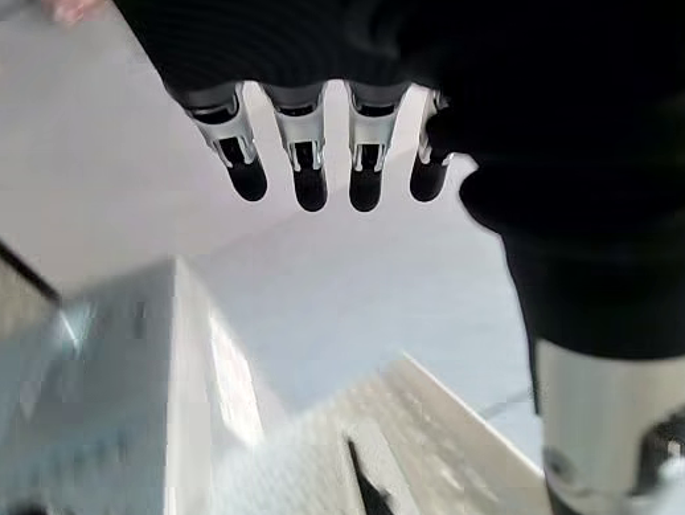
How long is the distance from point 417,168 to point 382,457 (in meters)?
0.140

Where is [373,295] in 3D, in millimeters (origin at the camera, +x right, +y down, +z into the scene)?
(69, 86, 908)

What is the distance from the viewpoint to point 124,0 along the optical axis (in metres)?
0.068

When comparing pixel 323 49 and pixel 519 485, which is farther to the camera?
pixel 519 485

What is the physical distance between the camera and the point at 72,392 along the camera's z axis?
0.243 meters

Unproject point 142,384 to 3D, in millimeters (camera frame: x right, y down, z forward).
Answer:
(-115, 73, 235)

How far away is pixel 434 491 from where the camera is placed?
18.1 cm

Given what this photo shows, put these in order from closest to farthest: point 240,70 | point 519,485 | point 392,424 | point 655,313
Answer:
1. point 655,313
2. point 240,70
3. point 519,485
4. point 392,424

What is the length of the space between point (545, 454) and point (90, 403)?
24.5 centimetres

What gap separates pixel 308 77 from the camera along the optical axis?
7.8 centimetres

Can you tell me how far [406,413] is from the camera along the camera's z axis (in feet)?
0.719

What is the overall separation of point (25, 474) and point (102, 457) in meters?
0.041

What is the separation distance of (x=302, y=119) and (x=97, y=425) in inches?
7.68

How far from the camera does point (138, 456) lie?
0.198m

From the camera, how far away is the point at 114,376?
0.803 ft

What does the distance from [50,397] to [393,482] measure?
0.675 feet

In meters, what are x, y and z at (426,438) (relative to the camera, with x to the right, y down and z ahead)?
(0.042, 0.091, 0.203)

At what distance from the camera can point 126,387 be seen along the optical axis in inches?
9.28

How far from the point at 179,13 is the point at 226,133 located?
0.074 m

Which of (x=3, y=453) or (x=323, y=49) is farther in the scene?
(x=3, y=453)

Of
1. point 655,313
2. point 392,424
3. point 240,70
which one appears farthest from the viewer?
point 392,424

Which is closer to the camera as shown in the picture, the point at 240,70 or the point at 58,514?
the point at 240,70

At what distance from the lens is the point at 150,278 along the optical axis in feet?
1.062
